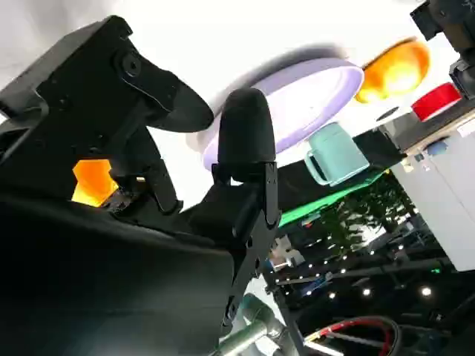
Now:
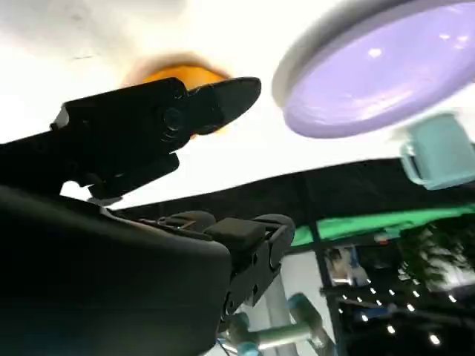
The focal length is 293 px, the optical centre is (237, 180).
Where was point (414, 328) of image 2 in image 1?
[349, 287]
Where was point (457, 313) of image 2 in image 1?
[378, 263]
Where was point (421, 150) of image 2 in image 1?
[320, 155]
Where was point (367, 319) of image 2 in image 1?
[310, 292]
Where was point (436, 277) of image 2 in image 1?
[355, 239]
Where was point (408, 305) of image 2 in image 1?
[340, 268]
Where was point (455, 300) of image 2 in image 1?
[373, 252]
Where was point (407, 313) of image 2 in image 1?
[340, 276]
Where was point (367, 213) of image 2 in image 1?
[289, 208]
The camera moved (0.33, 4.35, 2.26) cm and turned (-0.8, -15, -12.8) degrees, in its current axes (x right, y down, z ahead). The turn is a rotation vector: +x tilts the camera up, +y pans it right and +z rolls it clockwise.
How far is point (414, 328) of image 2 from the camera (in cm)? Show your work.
Match in image 1: (349, 287)
Lens distortion: small
Corrected for the turn = (349, 287) rotated by (0.8, 15, 12.8) degrees = (416, 331)
Parallax in y = 331 - 328 = 3 px, too small to triangulate
Estimated depth ≈ 409.1 cm
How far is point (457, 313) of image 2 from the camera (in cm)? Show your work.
Match in image 1: (378, 263)
Lens distortion: small
Corrected for the turn = (378, 263) rotated by (0.8, 15, 12.8) degrees = (460, 316)
Parallax in x = 460 - 457 = 3 px, too small to triangulate
Estimated depth ≈ 378.6 cm
